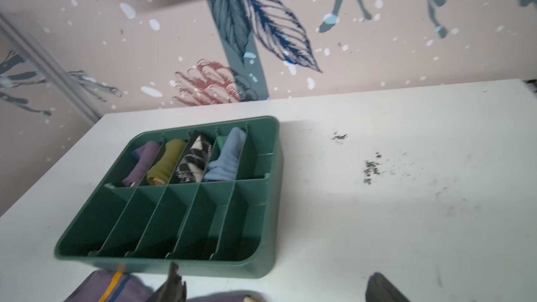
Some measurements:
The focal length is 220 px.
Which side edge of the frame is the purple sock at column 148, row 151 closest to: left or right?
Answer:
left
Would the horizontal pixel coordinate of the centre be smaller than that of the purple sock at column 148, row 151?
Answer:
no
